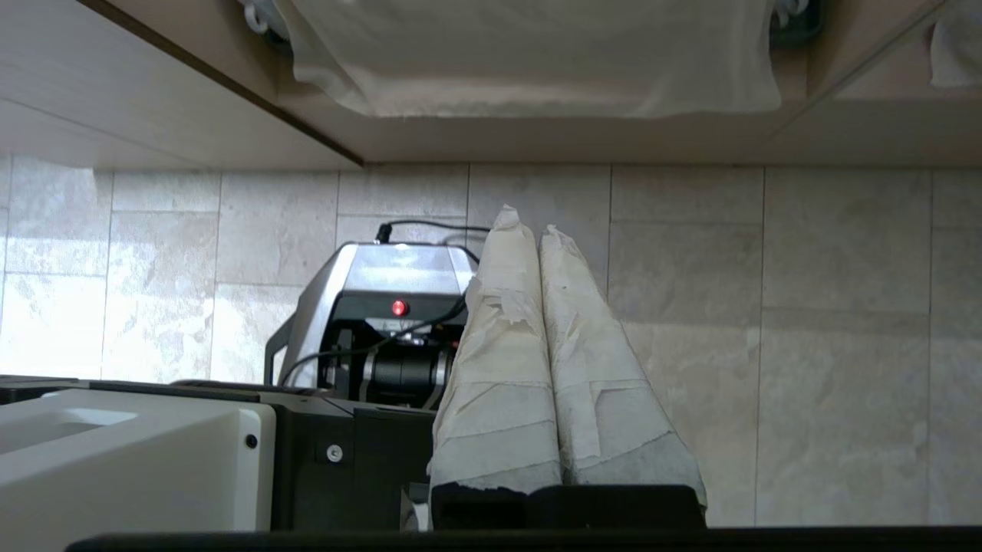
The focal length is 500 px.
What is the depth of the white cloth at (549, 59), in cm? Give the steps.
Physical span: about 67.8 cm
Opposite edges: (294, 59), (769, 59)
Span in pixels = 769 - 294 = 475 px
Depth = focal length * physical span / span in pixels = 500 * 67.8 / 475 = 71.4 cm
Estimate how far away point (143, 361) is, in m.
1.312
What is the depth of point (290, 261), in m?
1.246
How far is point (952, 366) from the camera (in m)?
1.029
